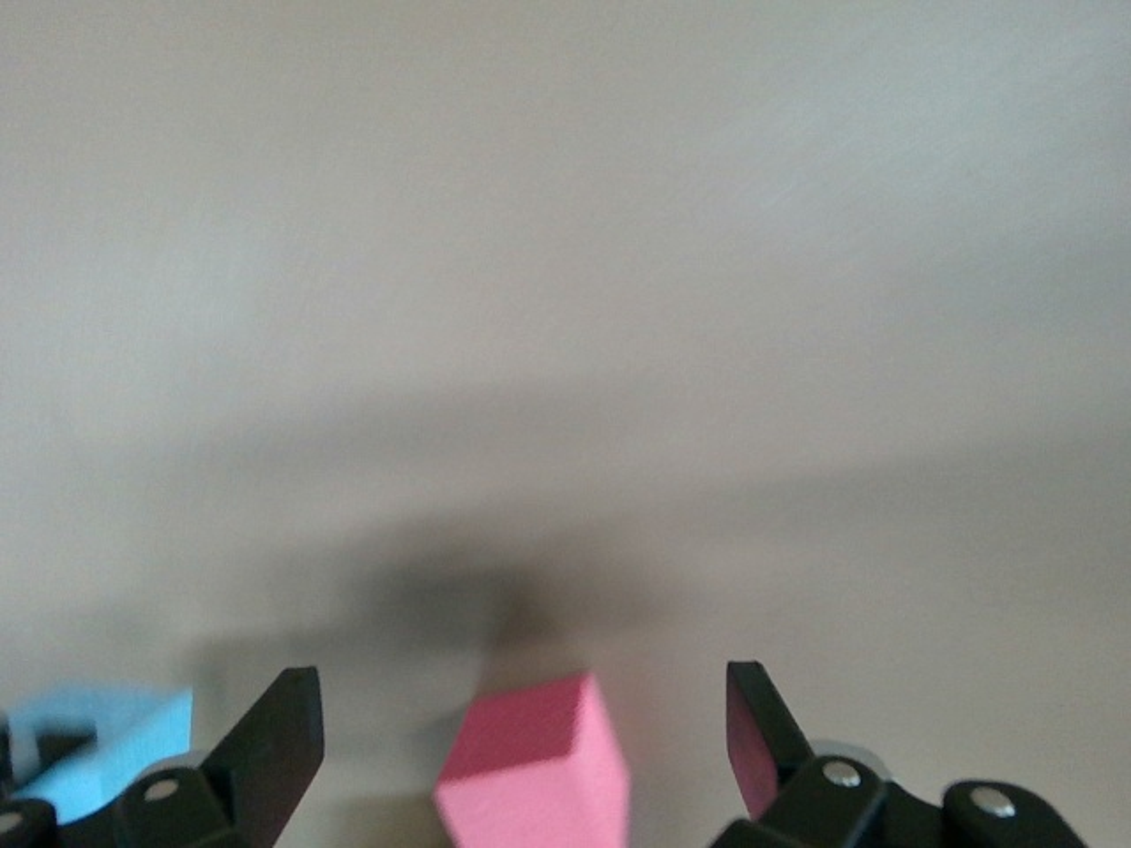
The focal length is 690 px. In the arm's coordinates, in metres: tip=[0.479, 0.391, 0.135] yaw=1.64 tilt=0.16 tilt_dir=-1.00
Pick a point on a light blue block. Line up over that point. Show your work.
Light blue block: at (144, 725)
Spot straight below the gripper: (584, 505)
Offset right in the image: about -0.182 m
Offset up in the image: about -0.085 m
Image right, in the arm's axes = (cos(yaw), sin(yaw)) = (cos(1.64), sin(1.64)) = (-0.069, 0.998)
Image up, in the arm's axes = (-sin(yaw), cos(yaw)) = (-0.998, -0.069)
Move = offset right * image right + offset up * image up = -0.182 * (-0.069, 0.998) + (-0.085) * (-0.998, -0.069) = (0.097, -0.176) m
New position = tip + move = (0.479, 0.391) + (0.097, -0.176) = (0.576, 0.215) m
Distance to move = sqrt(0.097^2 + (-0.176)^2) = 0.201 m
Already lined up (within 0.02 m)? 0.201 >= 0.02, so no
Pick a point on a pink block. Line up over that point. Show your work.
Pink block: at (536, 776)
Spot straight below the gripper: (584, 505)
Offset right in the image: about -0.012 m
Offset up in the image: about -0.084 m
Image right, in the arm's axes = (cos(yaw), sin(yaw)) = (cos(1.64), sin(1.64)) = (-0.069, 0.998)
Image up, in the arm's axes = (-sin(yaw), cos(yaw)) = (-0.998, -0.069)
Move = offset right * image right + offset up * image up = -0.012 * (-0.069, 0.998) + (-0.084) * (-0.998, -0.069) = (0.085, -0.006) m
New position = tip + move = (0.479, 0.391) + (0.085, -0.006) = (0.564, 0.385) m
Distance to move = sqrt(0.085^2 + (-0.006)^2) = 0.085 m
Already lined up (within 0.02 m)? 0.085 >= 0.02, so no
